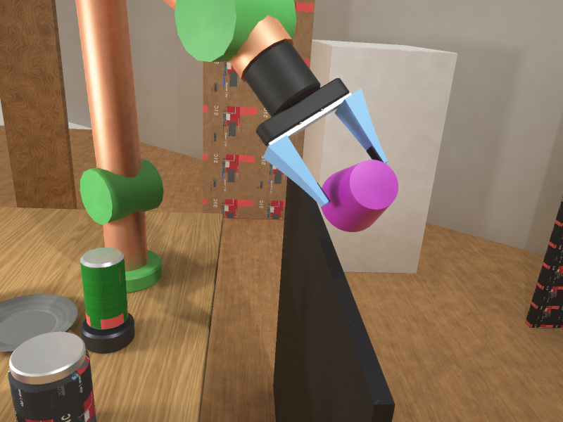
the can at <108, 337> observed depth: 76.1 centimetres
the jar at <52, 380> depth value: 53.6 centimetres
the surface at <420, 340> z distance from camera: 190.9 centimetres
